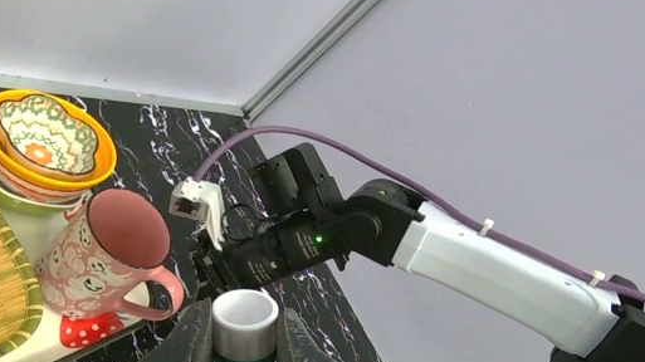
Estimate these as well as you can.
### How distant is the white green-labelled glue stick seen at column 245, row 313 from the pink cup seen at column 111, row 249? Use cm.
That's roughly 30.8 centimetres.

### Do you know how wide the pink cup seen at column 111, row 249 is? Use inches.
The pink cup seen at column 111, row 249: about 5.0 inches.

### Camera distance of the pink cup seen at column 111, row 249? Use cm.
42.5 centimetres from the camera.

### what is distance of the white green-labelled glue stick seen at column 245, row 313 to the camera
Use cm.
Somewhere near 14.3 centimetres.

